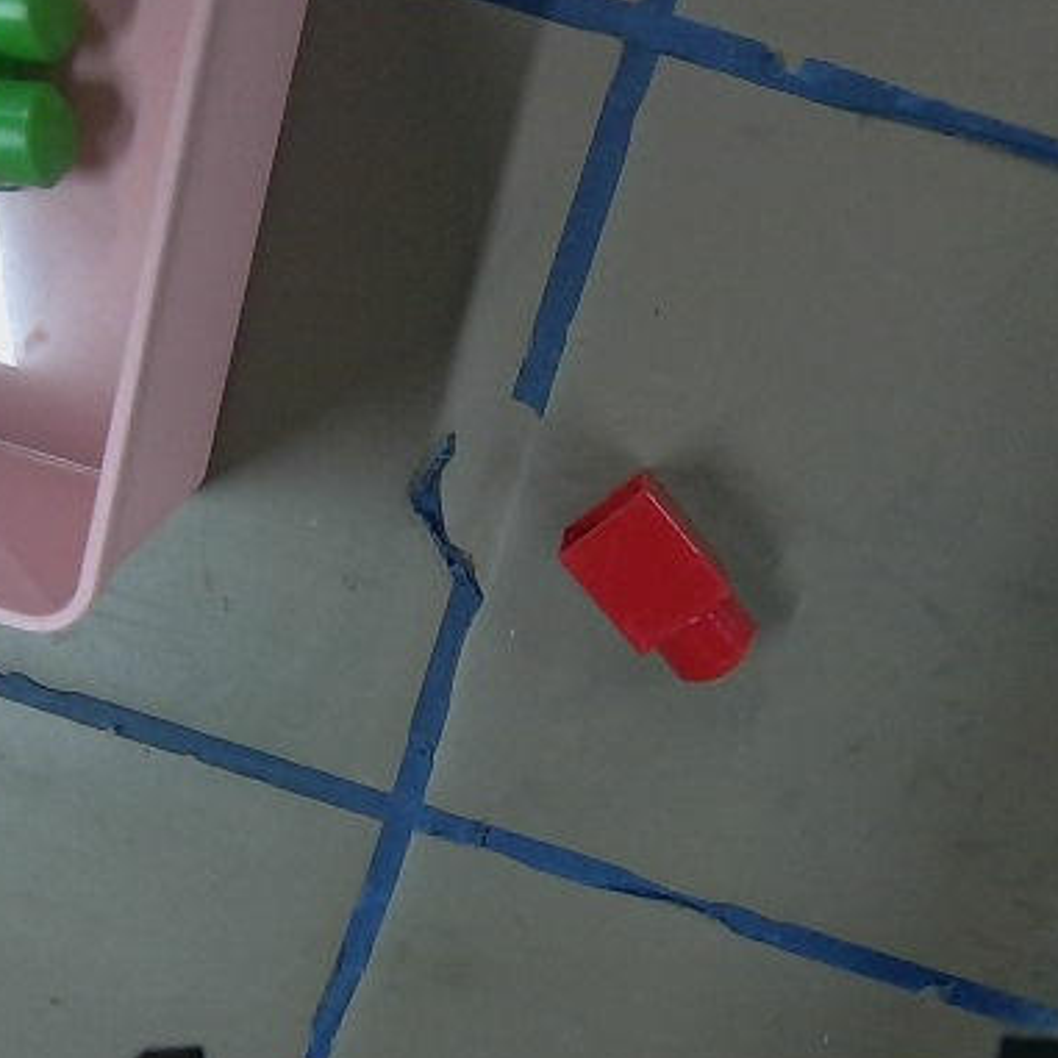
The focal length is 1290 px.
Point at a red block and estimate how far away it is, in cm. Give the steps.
Location: (634, 551)
Opposite edges: (598, 507), (728, 670)
Size in the image = sqrt((728 - 598)**2 + (670 - 507)**2) = 208 px
Real size ~ 5.8 cm
Distance = focal length * real size / size in the image = 1290 * 5.8 / 208 = 36.0 cm
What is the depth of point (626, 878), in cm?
40.9
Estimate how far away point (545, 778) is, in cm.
40.3
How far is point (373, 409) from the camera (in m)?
0.38
